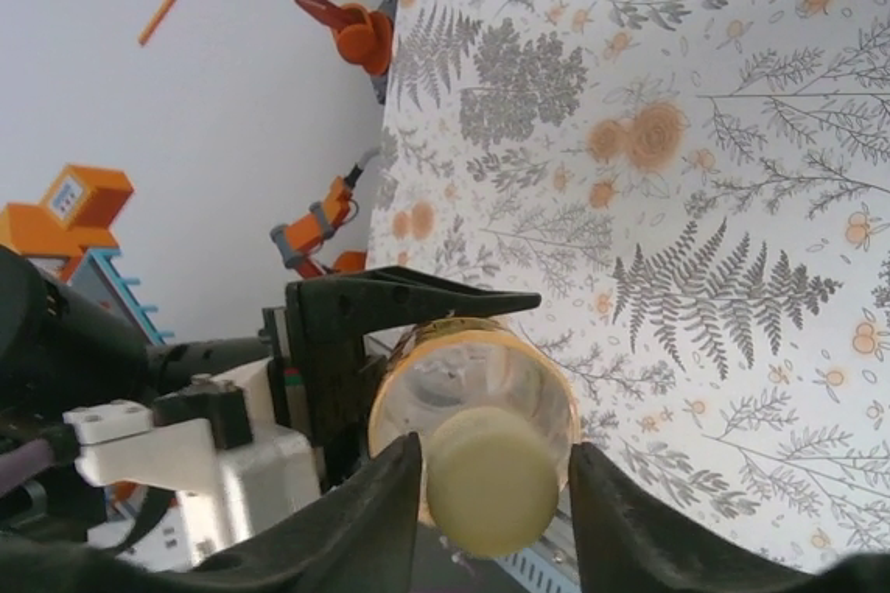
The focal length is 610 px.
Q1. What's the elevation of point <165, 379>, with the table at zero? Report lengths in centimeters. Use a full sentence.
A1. Point <165, 379> is 30.7 cm above the table.

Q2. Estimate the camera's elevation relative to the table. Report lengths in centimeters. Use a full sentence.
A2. The lens's height over the table is 36.7 cm.

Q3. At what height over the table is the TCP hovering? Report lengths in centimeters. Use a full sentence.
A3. The tool tip's height over the table is 27.2 cm.

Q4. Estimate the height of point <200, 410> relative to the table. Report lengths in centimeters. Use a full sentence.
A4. Point <200, 410> is 32.0 cm above the table.

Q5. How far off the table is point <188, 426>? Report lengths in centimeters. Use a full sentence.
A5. Measured up from the table, point <188, 426> is at 32.4 cm.

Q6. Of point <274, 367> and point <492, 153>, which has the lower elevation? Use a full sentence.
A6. Of point <274, 367> and point <492, 153>, point <492, 153> is lower.

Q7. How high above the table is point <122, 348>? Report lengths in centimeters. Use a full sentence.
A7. Point <122, 348> is 32.3 cm above the table.

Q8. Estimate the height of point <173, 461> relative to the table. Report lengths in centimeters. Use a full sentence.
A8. Relative to the table, the height of point <173, 461> is 32.8 cm.

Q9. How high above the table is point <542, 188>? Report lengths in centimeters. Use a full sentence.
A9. Point <542, 188> is 0.0 cm above the table.

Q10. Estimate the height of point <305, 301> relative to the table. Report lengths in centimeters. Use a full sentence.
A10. Relative to the table, the height of point <305, 301> is 27.6 cm.

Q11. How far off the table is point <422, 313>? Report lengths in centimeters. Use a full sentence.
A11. Measured up from the table, point <422, 313> is at 22.3 cm.

